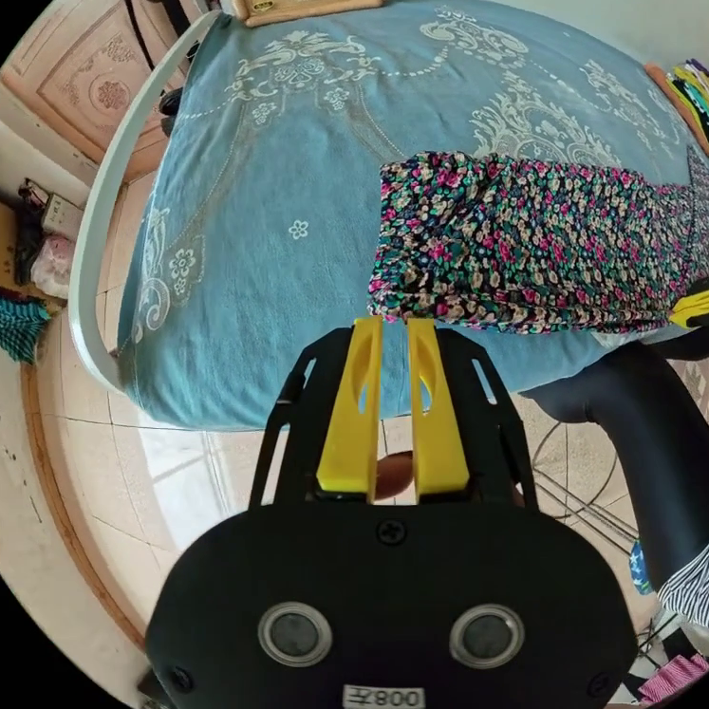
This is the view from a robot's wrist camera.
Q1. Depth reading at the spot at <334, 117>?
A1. 26.6 centimetres.

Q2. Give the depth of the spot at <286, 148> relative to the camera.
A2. 26.9 centimetres.

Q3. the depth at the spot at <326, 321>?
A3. 25.5 centimetres.

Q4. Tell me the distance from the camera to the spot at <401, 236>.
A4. 23.7 centimetres.

